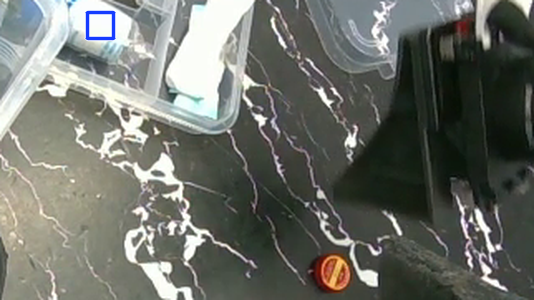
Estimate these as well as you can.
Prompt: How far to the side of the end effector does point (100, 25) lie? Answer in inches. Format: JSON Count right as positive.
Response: {"right_in": -2.3}

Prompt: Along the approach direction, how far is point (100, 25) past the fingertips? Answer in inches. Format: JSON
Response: {"estimate_in": 9.2}

